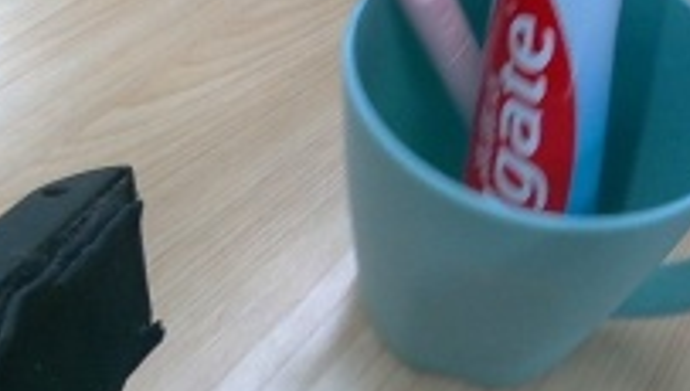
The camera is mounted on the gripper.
how far away is pixel <412, 59> from the camera in this shot
Reply in plain English. Depth: 7.5 inches.
Looking at this photo, is pixel <93, 287> farther from the camera than the mug at pixel <491, 287>? Answer yes or no. No.
Can you tell how far pixel <331, 358> is from the camera? Reply in plain English. 8.7 inches from the camera.
Which lies at a shorter distance from the camera: pixel <436, 76> or pixel <175, 273>? Reply in plain English. That's pixel <436, 76>.
